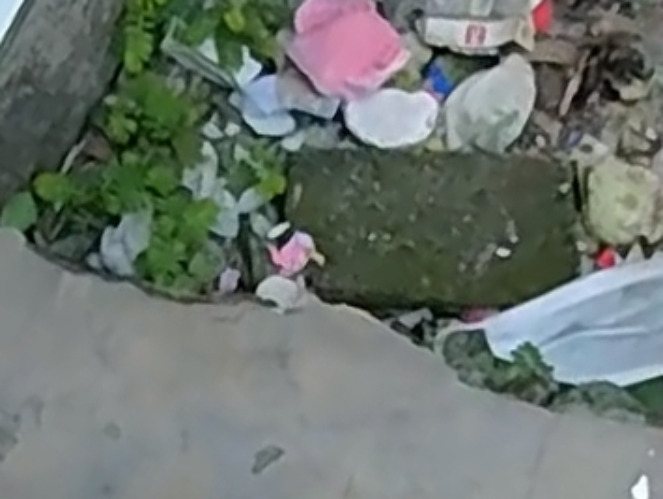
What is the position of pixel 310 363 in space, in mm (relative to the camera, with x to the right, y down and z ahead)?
(-9, 49, 501)

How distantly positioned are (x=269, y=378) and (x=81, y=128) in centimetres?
21.5

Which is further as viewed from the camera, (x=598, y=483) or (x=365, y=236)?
(x=365, y=236)

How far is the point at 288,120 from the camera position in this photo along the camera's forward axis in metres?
0.66

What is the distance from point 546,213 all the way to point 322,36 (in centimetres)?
15.6

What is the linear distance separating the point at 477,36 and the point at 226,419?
28.5 centimetres

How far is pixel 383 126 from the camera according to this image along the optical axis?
0.65 m

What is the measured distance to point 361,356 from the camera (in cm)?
50.4

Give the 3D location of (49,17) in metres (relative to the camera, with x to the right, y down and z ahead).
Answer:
(-0.131, -0.108, 0.549)

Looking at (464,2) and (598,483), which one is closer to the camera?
(598,483)

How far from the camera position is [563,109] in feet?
2.22

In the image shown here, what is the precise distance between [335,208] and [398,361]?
0.452 feet

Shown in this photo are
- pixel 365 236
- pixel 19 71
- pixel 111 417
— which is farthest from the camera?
pixel 365 236

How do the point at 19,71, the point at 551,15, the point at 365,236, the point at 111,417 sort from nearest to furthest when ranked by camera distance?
the point at 111,417 → the point at 19,71 → the point at 365,236 → the point at 551,15

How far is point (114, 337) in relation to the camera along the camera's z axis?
502 mm

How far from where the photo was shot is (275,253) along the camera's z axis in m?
0.61

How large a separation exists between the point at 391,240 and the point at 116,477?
20.5 cm

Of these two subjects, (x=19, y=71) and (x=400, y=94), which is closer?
(x=19, y=71)

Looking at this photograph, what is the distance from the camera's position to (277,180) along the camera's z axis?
0.63m

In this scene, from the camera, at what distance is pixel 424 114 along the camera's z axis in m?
0.66

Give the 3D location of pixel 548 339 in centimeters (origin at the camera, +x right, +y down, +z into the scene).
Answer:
(11.6, 4.8, 63.0)

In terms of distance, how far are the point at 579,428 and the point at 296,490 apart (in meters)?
0.12

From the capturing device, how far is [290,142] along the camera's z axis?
0.66 meters
